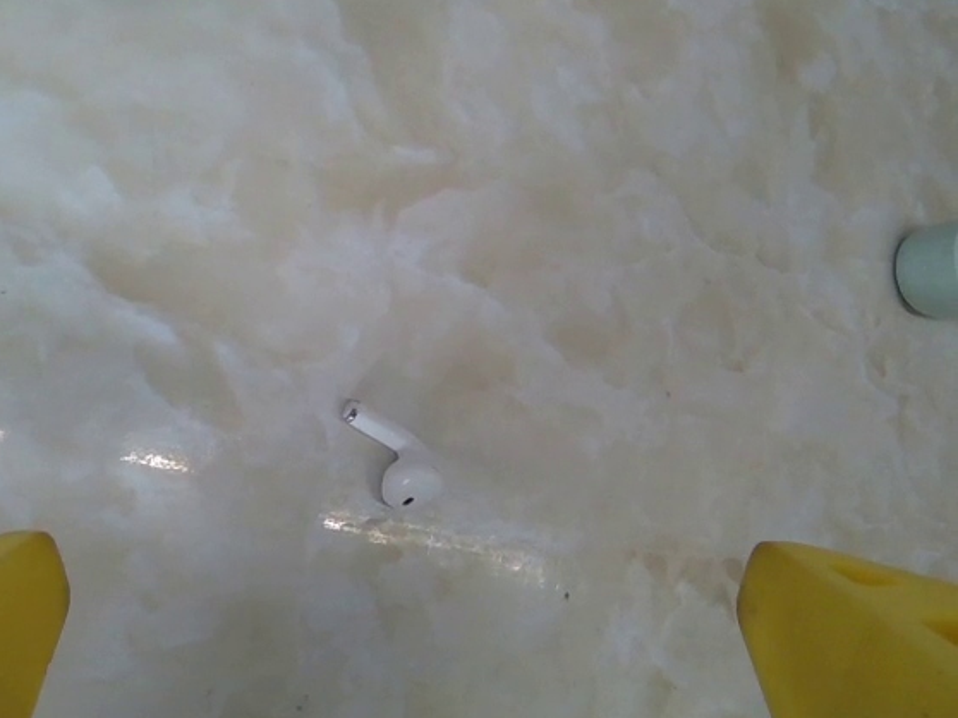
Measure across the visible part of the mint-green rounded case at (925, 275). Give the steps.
Physical span ~ 3.9 cm
Edge pixels: (925, 225), (925, 316)
Span in the image = 316 - 225 = 91 px
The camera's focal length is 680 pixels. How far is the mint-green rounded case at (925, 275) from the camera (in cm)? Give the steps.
Distance from the camera = focal length * physical span / span in the image = 680 * 3.9 / 91 = 29.1 cm
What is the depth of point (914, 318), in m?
0.290
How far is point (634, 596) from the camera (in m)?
0.210
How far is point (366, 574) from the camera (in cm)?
17.4
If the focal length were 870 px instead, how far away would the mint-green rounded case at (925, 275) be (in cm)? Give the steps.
Distance from the camera = focal length * physical span / span in the image = 870 * 3.9 / 91 = 37.3 cm
